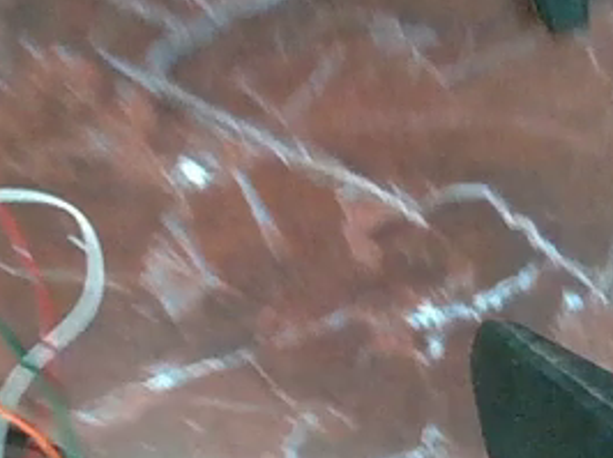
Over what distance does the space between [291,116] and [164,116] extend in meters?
0.049

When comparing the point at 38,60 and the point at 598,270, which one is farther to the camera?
the point at 598,270

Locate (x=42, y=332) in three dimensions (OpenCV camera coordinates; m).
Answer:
(-0.102, 0.040, 0.341)

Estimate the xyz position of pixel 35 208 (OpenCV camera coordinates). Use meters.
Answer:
(-0.105, -0.008, 0.340)

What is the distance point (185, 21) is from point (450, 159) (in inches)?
4.53

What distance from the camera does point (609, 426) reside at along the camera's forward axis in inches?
3.93

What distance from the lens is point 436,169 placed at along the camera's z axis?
0.355 m

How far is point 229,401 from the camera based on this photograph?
0.348m

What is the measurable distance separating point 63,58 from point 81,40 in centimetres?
1.0

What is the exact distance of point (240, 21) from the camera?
347 millimetres

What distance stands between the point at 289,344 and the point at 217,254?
44mm

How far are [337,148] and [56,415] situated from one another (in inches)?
5.90

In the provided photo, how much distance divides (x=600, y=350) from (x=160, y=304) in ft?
0.561

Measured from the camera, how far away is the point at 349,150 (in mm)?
352

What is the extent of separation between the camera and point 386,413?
35.4cm

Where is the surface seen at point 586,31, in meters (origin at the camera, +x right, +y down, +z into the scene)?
(0.107, -0.076, 0.360)

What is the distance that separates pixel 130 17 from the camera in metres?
0.343

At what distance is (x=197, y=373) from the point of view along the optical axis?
347 millimetres

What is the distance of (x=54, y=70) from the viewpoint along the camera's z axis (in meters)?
0.340
